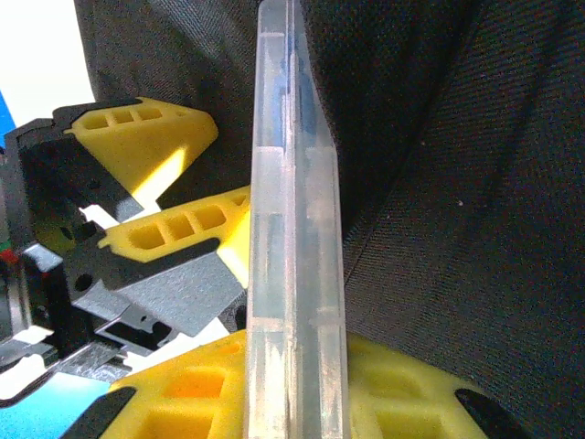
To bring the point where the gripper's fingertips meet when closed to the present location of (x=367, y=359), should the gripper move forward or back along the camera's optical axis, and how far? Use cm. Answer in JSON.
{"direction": "back", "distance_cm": 2.0}

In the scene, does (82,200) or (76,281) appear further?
(82,200)

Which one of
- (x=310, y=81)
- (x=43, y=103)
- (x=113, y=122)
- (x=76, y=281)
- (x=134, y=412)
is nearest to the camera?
(x=134, y=412)

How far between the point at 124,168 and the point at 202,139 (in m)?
0.04

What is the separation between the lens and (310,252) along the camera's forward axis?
2.57 inches

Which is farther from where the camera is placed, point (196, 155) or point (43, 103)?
point (43, 103)

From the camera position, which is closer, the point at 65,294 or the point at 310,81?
the point at 310,81

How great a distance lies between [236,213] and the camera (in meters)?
0.14

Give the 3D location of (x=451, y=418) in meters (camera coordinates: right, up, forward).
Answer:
(0.025, -0.031, 0.055)

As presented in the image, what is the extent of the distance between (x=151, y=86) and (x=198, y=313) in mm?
147

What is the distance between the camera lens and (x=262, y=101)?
0.253 feet

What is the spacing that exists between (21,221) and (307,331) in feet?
0.39

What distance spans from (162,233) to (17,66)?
69.6cm

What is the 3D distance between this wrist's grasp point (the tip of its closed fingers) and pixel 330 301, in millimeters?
38

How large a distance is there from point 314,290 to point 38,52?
2.553ft

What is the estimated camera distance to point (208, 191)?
0.697 ft

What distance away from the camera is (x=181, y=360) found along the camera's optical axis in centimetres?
7.4

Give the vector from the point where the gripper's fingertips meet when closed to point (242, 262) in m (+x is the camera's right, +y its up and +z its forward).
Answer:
(-0.019, 0.017, 0.043)

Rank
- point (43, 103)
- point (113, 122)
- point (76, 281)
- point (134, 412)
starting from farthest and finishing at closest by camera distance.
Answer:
point (43, 103) → point (113, 122) → point (76, 281) → point (134, 412)

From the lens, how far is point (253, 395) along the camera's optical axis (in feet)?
0.20

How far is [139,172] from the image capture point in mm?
182

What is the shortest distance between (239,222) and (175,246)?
0.02m

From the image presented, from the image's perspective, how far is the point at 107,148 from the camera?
0.17 metres

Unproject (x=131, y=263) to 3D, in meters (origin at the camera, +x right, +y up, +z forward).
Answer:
(-0.052, -0.015, 0.116)

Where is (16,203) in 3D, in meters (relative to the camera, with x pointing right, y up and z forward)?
(-0.101, 0.005, 0.131)

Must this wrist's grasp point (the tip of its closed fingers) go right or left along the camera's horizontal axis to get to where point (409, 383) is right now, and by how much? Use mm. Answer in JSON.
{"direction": "right", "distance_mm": 21}

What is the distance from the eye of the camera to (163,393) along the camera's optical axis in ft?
0.20
